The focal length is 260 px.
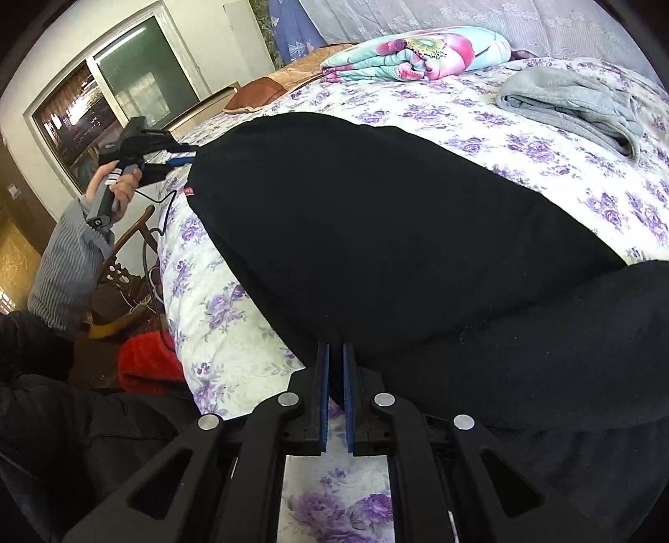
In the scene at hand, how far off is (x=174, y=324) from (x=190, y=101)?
1844mm

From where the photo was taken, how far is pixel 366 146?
21.6 centimetres

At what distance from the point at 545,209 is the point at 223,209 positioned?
27.3 centimetres

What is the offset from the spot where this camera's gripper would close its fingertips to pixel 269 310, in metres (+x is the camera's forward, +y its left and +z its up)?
(0.022, 0.041, 0.021)

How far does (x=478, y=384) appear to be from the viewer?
0.10 metres

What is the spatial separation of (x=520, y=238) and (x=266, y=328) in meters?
0.17

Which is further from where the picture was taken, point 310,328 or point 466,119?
point 466,119

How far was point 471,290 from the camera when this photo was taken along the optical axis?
12.1cm

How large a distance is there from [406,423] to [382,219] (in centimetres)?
12.8

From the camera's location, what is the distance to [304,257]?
0.16 metres

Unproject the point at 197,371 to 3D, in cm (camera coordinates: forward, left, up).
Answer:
(15.2, 9.6, -6.0)

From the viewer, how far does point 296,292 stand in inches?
5.91

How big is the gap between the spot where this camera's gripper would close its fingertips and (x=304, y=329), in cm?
2.3

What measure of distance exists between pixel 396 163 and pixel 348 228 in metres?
0.08

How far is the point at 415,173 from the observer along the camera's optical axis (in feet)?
0.59

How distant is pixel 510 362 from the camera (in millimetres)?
95

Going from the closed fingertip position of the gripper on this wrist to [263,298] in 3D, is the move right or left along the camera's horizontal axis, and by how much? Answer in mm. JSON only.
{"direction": "left", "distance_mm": 47}

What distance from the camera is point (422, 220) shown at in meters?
0.15

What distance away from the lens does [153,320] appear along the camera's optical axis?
36.8cm

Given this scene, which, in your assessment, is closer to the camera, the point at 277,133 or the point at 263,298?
the point at 263,298

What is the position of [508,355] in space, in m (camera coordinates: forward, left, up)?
(0.097, -0.080, -0.033)

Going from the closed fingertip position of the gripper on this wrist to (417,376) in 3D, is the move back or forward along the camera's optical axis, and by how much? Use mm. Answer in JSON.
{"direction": "back", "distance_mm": 23}

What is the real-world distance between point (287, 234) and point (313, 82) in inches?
28.95

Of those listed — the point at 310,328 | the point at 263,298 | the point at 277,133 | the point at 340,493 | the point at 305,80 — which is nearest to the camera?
the point at 340,493

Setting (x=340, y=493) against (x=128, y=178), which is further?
(x=128, y=178)

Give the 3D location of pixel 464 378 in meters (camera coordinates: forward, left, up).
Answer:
(0.099, -0.057, -0.042)

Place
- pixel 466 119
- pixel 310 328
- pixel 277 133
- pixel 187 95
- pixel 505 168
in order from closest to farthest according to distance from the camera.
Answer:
pixel 310 328 < pixel 505 168 < pixel 466 119 < pixel 277 133 < pixel 187 95
